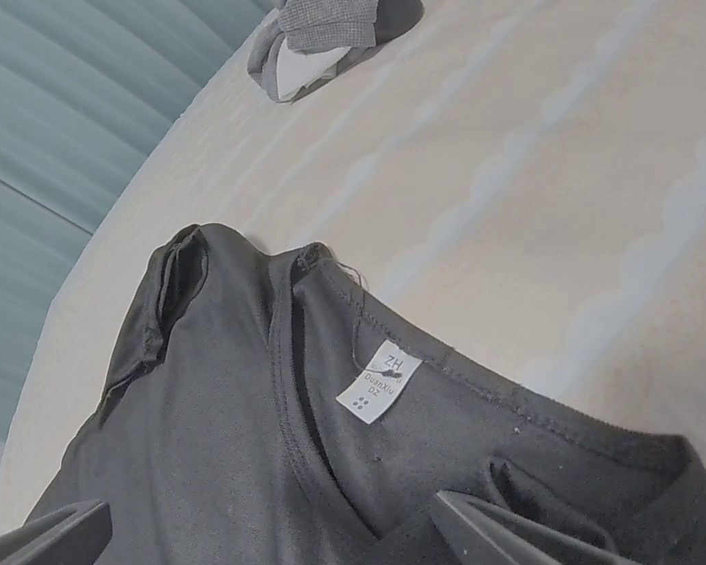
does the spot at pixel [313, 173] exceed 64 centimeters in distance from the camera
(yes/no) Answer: no
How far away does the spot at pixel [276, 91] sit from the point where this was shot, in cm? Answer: 37.8 centimeters
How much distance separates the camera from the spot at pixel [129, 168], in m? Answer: 1.231 meters
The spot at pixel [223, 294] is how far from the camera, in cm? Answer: 22.1 centimeters
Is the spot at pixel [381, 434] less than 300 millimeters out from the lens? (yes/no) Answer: yes
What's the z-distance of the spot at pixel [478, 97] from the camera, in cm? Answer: 19.7 centimeters
